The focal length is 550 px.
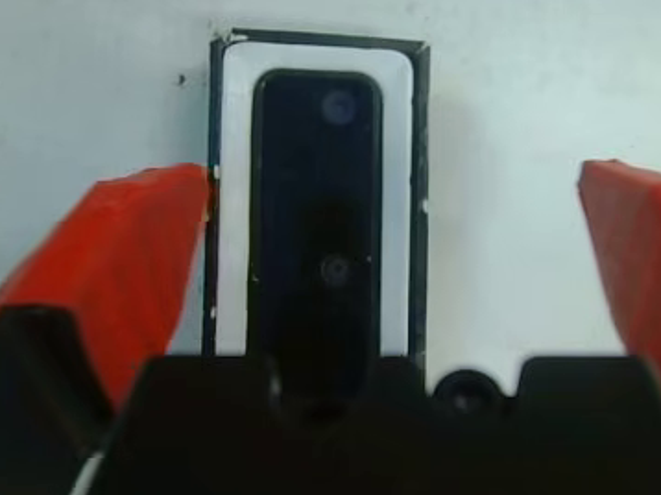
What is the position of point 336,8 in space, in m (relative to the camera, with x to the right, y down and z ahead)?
(0.002, -0.064, 0.146)

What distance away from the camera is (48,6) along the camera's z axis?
0.470ft

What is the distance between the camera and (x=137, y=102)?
14.5cm

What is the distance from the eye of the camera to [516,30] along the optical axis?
14.8 centimetres

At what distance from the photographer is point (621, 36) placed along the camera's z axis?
0.150 metres

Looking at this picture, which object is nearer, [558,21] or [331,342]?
[331,342]

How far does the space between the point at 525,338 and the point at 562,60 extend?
8.0 centimetres

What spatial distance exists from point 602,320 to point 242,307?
0.100 m

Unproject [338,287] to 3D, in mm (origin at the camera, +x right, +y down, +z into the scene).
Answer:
(2, 9, 128)

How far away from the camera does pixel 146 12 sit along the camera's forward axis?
0.144 metres

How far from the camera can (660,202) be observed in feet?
0.282

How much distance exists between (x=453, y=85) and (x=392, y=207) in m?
0.045

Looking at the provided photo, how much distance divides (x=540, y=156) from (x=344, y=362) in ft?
0.260

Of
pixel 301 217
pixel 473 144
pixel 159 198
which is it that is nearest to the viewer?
pixel 159 198

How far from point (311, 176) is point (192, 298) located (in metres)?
0.045

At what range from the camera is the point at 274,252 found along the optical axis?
0.419ft

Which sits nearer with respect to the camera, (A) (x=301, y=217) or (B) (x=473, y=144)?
(A) (x=301, y=217)

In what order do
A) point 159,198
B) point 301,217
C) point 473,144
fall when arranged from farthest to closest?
point 473,144
point 301,217
point 159,198

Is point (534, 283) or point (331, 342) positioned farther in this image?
point (534, 283)

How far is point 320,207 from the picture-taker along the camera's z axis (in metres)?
0.128

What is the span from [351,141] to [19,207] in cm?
8.4

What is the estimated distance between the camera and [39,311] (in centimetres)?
7.4

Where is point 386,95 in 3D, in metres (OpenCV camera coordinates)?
(0.013, -0.036, 0.128)
